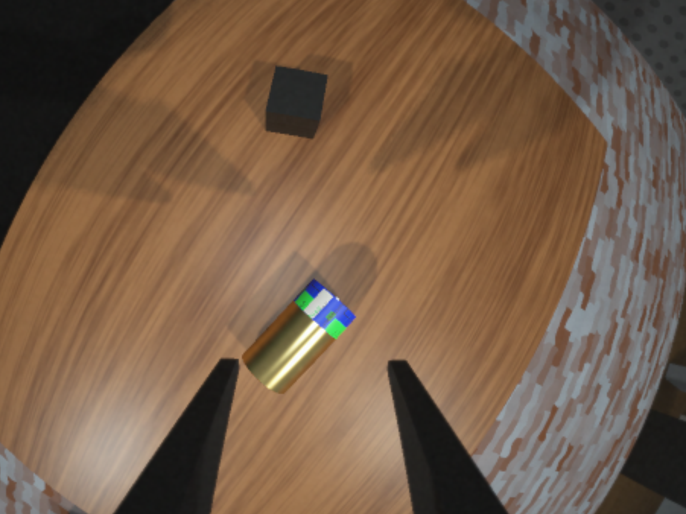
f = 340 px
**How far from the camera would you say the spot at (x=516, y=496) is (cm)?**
25.2

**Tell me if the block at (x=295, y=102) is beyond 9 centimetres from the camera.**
Yes

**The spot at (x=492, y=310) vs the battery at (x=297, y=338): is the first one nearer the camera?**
No

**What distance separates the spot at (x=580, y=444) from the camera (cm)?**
27.1

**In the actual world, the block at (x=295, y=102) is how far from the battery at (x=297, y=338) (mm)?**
128

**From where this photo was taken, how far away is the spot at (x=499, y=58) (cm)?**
24.0

